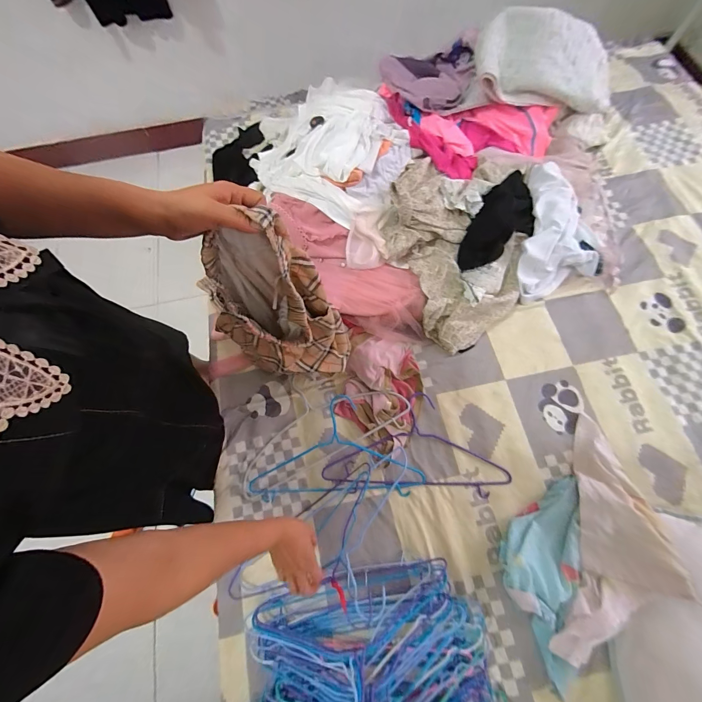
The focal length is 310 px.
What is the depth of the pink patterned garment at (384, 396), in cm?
76.4
